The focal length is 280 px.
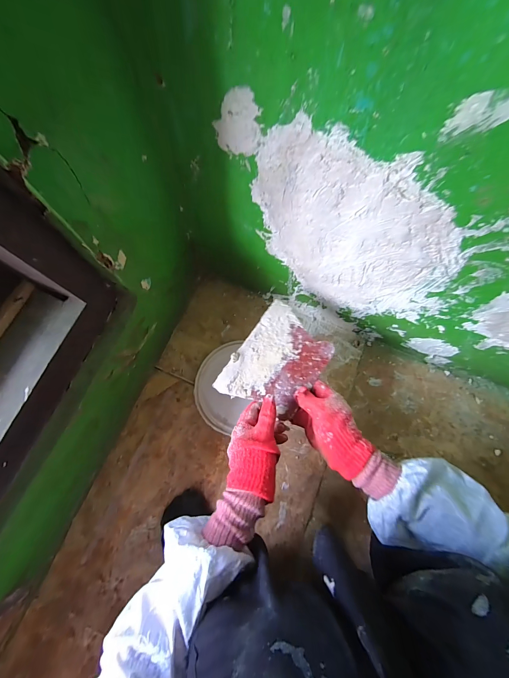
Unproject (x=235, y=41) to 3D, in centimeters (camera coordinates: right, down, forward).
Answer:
(-1.5, -23.5, 22.2)

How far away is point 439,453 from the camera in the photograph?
0.524 m

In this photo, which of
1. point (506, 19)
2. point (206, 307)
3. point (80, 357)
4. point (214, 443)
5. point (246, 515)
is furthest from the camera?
point (206, 307)

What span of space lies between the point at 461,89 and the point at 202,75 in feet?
0.691

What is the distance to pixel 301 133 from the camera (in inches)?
10.38

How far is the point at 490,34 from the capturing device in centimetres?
16.8

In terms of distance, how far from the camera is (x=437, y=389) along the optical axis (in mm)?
555

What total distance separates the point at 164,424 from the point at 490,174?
0.555 metres

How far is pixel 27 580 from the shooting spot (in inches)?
16.92

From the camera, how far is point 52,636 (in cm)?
43.7

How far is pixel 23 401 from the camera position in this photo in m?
0.311

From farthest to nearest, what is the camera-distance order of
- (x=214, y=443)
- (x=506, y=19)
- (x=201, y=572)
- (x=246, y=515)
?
(x=214, y=443), (x=246, y=515), (x=201, y=572), (x=506, y=19)

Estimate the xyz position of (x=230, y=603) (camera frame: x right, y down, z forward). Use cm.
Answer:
(-2.6, 27.9, 29.5)

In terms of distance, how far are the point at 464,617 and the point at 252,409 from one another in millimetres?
286

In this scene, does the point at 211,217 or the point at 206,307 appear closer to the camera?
the point at 211,217

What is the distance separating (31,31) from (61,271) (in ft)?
0.586

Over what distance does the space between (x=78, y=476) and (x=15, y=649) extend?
26.4cm

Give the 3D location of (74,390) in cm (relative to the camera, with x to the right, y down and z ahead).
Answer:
(-23.8, 6.7, 37.1)

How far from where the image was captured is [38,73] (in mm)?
186

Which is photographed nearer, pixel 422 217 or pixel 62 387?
pixel 422 217

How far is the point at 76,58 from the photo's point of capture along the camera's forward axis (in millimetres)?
205

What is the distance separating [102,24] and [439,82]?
0.255 meters

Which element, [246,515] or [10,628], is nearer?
[246,515]
